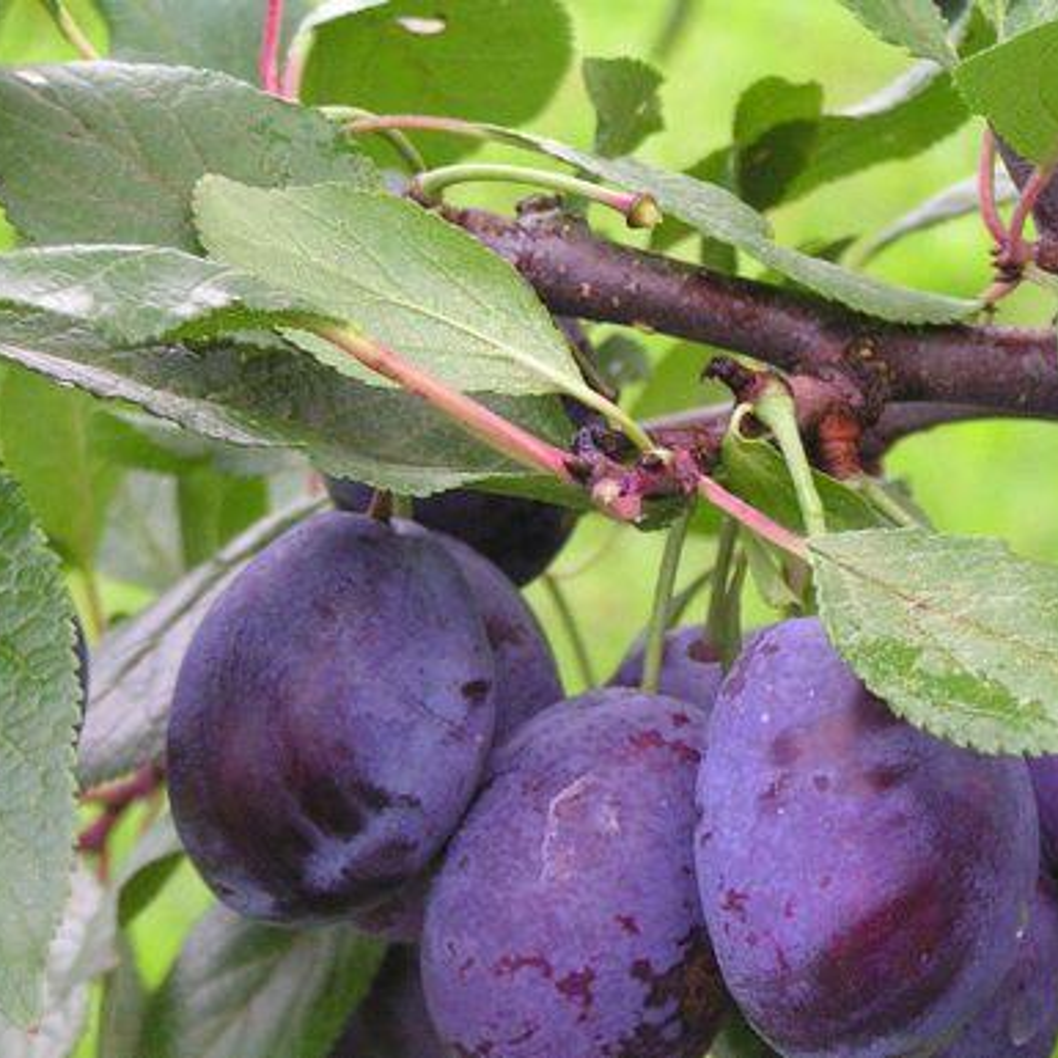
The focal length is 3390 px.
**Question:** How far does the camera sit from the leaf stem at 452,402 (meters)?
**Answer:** 0.369 meters.

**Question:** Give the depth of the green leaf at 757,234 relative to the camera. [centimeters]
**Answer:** 39.1 centimeters.

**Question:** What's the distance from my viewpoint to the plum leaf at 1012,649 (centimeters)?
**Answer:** 34.6 centimeters.

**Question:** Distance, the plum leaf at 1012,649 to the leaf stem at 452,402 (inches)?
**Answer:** 2.7 inches.

